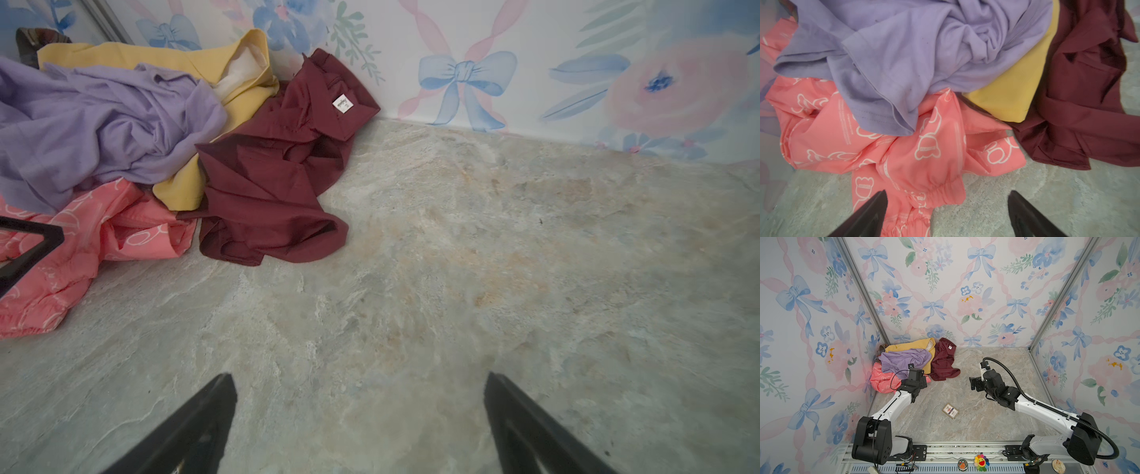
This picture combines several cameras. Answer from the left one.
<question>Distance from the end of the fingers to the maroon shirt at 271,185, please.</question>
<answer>Approx. 322mm.</answer>
